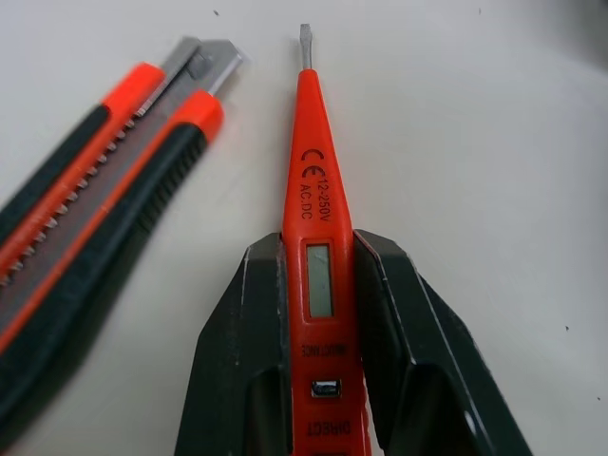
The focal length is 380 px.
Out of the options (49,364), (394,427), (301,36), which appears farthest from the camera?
(301,36)

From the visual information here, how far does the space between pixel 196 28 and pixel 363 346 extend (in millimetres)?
122

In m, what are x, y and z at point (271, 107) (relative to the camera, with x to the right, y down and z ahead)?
(-0.011, -0.038, 0.120)

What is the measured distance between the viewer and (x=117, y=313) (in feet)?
0.323

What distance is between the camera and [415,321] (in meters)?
0.062

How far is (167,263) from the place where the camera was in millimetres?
104

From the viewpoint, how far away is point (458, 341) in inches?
2.37

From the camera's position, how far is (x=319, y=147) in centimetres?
10.2

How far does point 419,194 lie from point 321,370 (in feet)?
0.191

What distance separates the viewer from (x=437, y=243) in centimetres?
10.5

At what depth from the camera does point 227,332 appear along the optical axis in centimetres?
6.3

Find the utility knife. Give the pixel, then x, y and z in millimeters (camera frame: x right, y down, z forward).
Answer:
[104,180], at (-58, -13, 107)

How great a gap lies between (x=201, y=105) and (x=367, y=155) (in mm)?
53

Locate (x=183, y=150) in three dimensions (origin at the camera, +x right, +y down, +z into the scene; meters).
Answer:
(-0.036, -0.022, 0.110)

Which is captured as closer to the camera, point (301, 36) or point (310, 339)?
point (310, 339)

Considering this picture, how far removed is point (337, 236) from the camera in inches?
3.55

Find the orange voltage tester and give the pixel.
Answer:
(310, 172)

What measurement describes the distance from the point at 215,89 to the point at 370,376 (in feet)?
0.316

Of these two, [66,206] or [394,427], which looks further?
[66,206]
